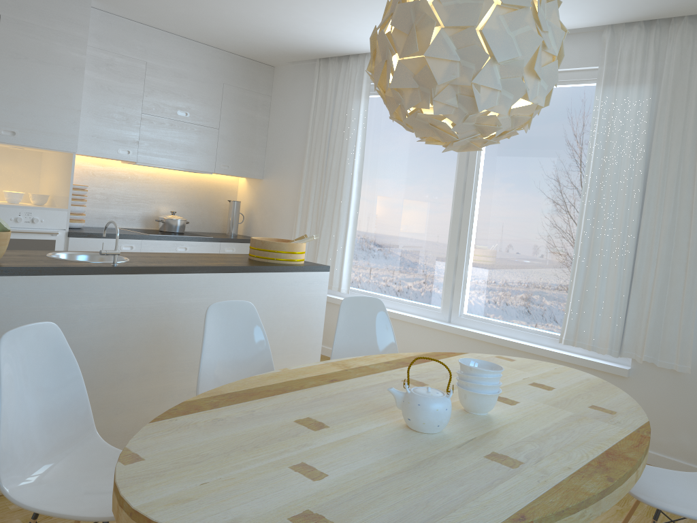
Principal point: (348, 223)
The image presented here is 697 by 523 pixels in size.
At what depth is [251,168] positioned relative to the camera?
6.05 metres

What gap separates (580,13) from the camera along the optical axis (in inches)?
147

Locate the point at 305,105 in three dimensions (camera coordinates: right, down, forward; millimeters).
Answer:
(-410, -1133, 5810)

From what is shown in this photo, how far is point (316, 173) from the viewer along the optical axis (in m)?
5.57

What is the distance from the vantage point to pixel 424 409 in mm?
1731

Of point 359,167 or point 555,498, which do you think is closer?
point 555,498

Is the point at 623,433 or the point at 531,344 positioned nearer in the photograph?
the point at 623,433

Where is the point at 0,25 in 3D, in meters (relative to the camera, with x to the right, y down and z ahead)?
(-2.35, -1.34, 4.07)

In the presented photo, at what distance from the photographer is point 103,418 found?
2.97m

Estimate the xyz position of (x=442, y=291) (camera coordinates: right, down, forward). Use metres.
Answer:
(0.75, 0.54, 4.81)

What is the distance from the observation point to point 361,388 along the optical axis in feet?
6.98

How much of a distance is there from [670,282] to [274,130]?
388cm

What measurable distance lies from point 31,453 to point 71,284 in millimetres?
1143

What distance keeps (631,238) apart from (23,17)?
14.1ft

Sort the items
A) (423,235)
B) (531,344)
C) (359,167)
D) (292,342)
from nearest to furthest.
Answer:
(292,342) < (531,344) < (423,235) < (359,167)

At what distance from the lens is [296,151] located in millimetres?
5867

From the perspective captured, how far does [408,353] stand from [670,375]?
6.28 ft

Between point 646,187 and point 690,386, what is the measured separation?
1203 millimetres

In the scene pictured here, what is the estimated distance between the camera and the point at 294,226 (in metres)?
5.73

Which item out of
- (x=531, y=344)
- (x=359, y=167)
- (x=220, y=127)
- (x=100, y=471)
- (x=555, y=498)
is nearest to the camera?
(x=555, y=498)

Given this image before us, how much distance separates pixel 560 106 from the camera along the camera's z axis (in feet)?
13.9

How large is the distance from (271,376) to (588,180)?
273 cm

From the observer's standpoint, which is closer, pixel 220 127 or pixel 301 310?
pixel 301 310
